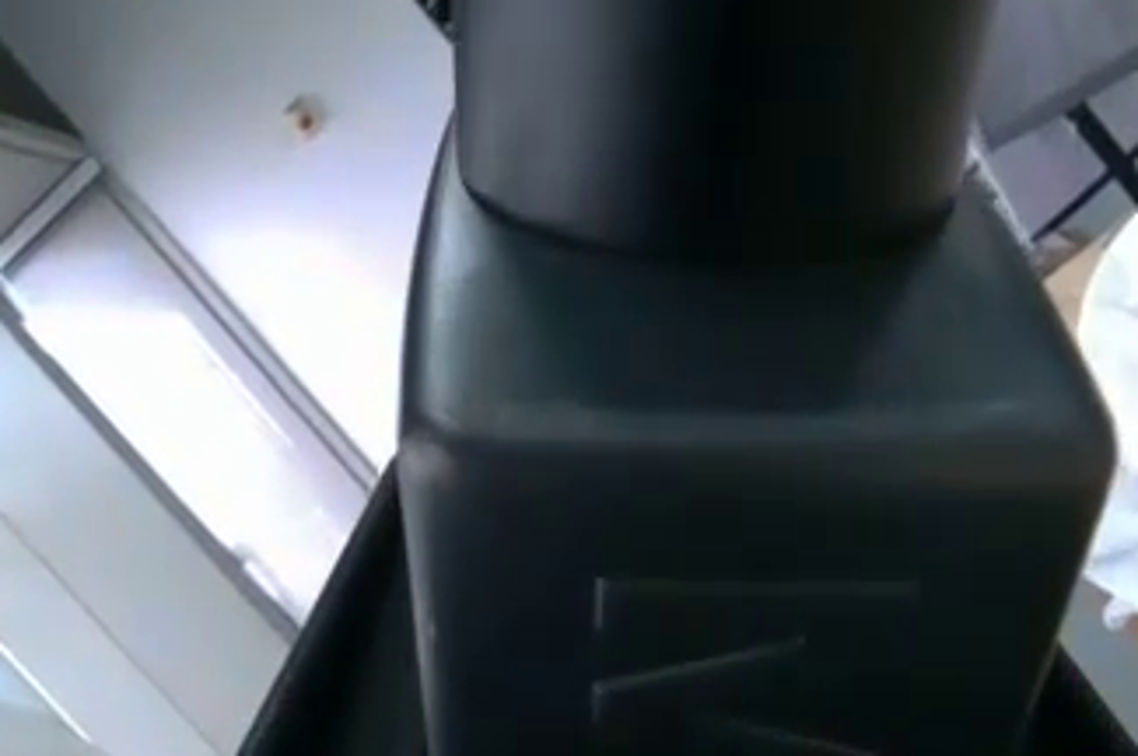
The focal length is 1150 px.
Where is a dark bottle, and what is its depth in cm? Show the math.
Pixel: (758, 460)
Endpoints: (404, 447), (1111, 442)
Apparent size = √((1111 − 404)² + (447 − 442)²) = 707 px
Physical size ≈ 3.6 cm
Distance from the camera = focal length × physical size ÷ apparent size = 1150 × 3.6 ÷ 707 = 5.9 cm
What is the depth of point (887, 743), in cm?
6.6
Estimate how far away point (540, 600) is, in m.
0.061
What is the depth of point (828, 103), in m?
0.059
